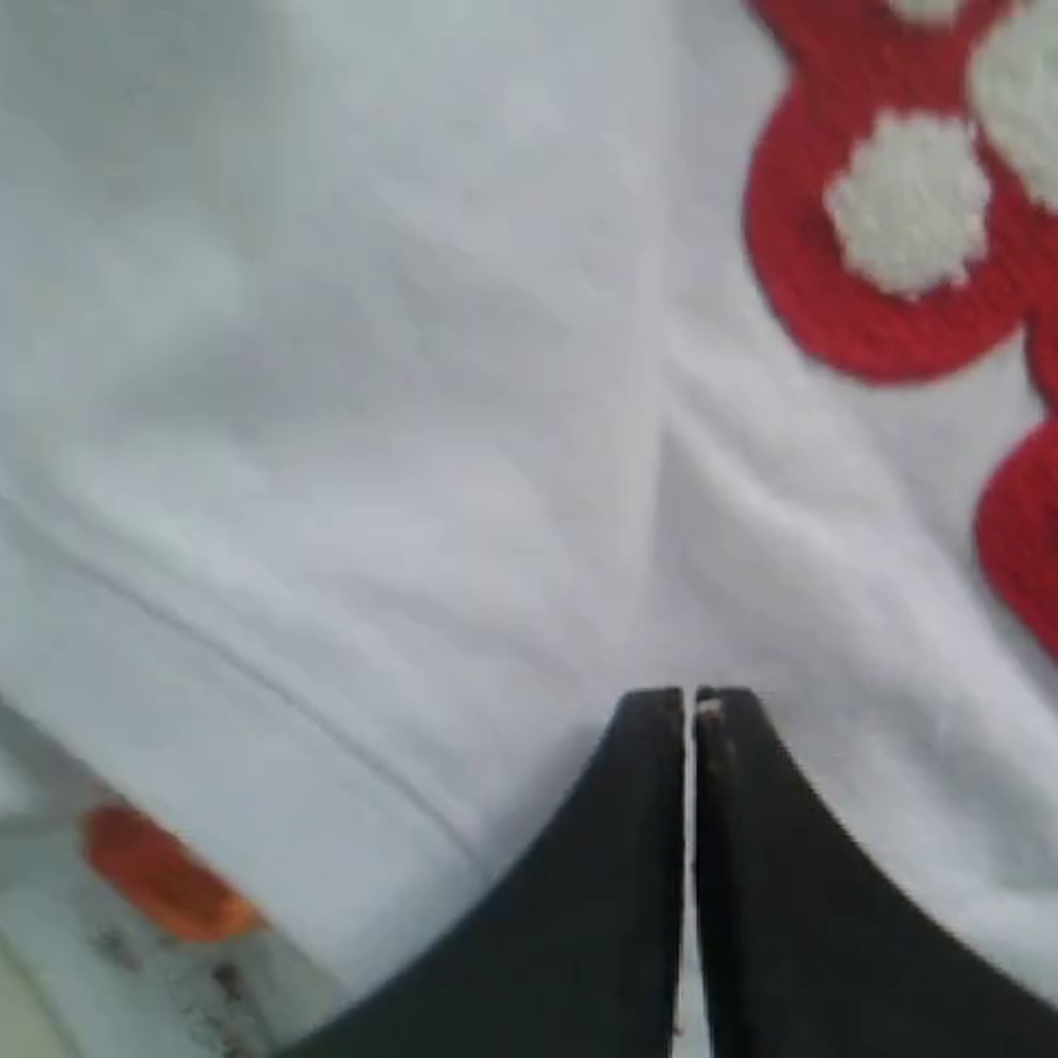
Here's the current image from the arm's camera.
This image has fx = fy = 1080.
<question>The length of the orange tag located at (168, 871) is what, in millimetres? No need to be exact. Leave out the unit.</question>
<answer>26</answer>
<question>How far is the orange tag located at (168, 871) from me, looking through this camera, in millimetres? No need to be exact. Leave out the unit.</question>
<answer>150</answer>
